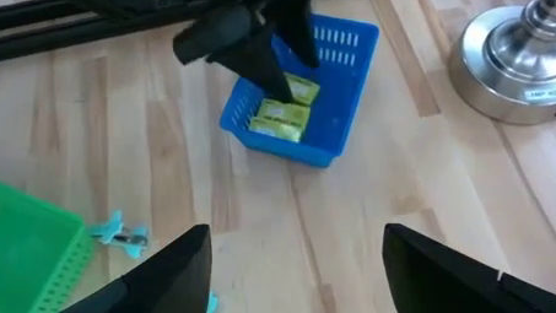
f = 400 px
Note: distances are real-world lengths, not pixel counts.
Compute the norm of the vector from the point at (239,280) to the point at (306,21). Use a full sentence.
The actual distance between the point at (239,280) and the point at (306,21) is close to 24.2 cm.
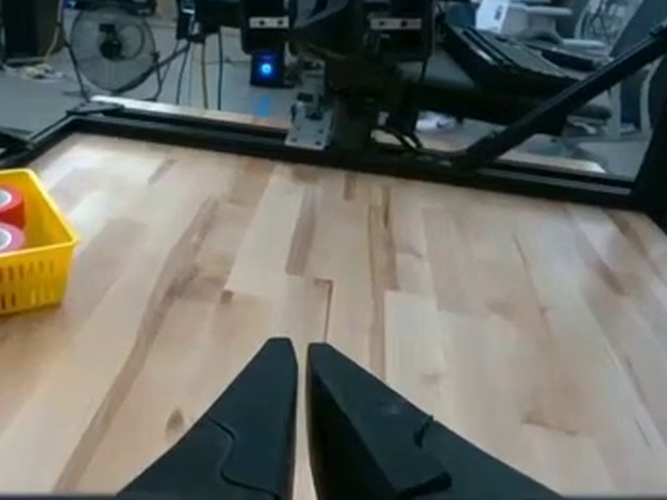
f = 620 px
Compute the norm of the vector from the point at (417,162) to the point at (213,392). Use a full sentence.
The actual distance between the point at (417,162) and the point at (213,392) is close to 43.2 cm.
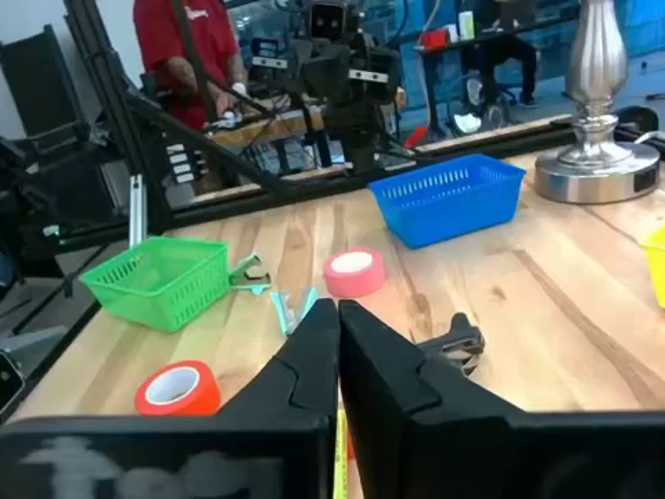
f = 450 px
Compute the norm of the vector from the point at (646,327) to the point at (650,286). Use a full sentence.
The actual distance between the point at (646,327) and the point at (650,286) is close to 5.6 cm.
